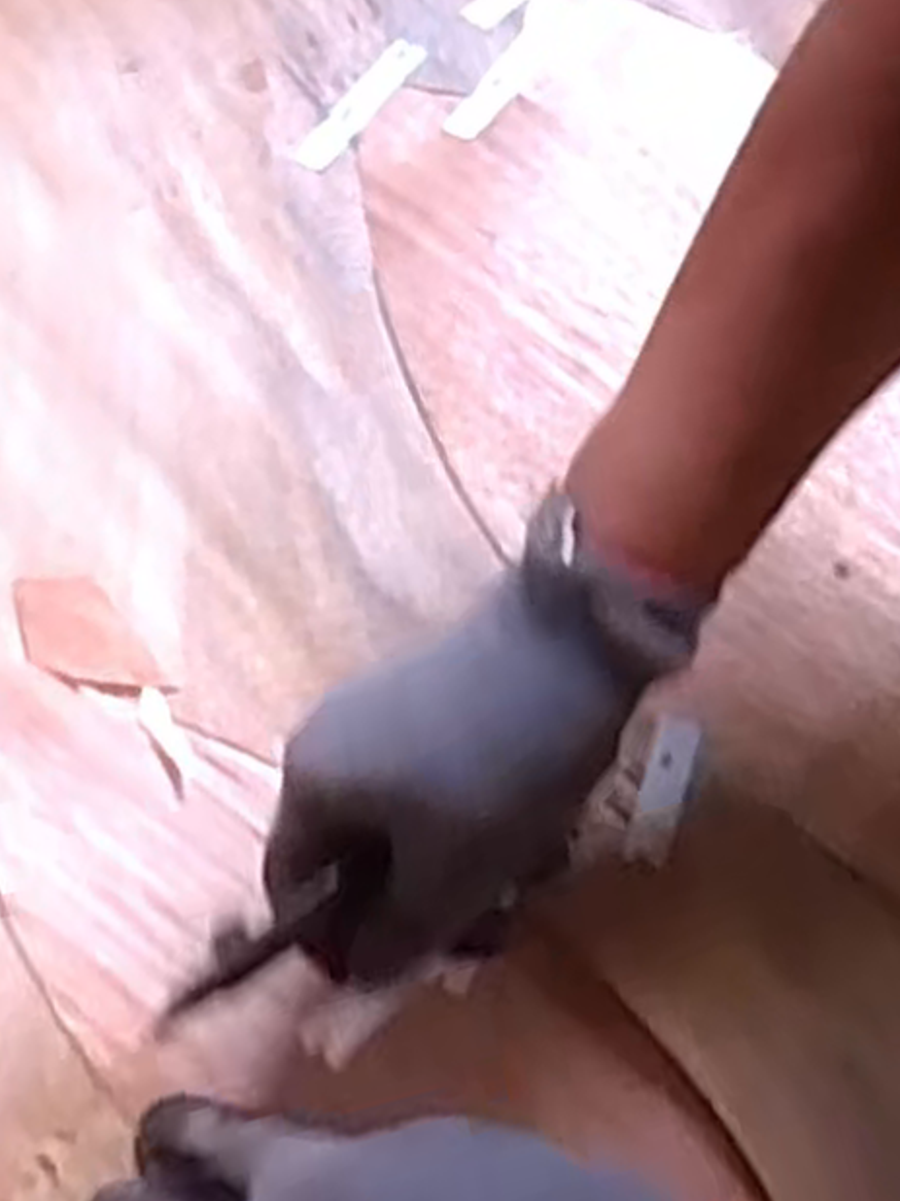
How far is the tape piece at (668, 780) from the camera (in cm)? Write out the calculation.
Edge pixels: (683, 716), (646, 863)
Real size ≈ 4.7 cm
Size in pixels = √((683 − 646)² + (863 − 716)²) = 152 px
Focal length ≈ 1520 px
Depth = focal length × real size / size in pixels = 1520 × 4.7 / 152 = 47.0 cm
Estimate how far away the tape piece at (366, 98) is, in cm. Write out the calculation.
Edge pixels: (417, 44), (302, 168)
Real size ≈ 6.4 cm
Size in pixels = √((417 − 302)² + (168 − 44)²) = 169 px
Depth = focal length × real size / size in pixels = 1520 × 6.4 / 169 = 57.6 cm
